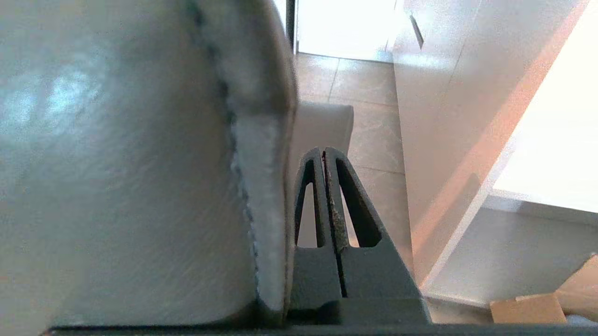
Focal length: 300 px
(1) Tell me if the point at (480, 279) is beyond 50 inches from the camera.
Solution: no
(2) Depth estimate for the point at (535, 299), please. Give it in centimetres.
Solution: 61.9 centimetres.
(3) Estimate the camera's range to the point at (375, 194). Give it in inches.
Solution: It's roughly 41.7 inches from the lens.
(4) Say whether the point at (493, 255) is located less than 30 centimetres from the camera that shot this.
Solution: no
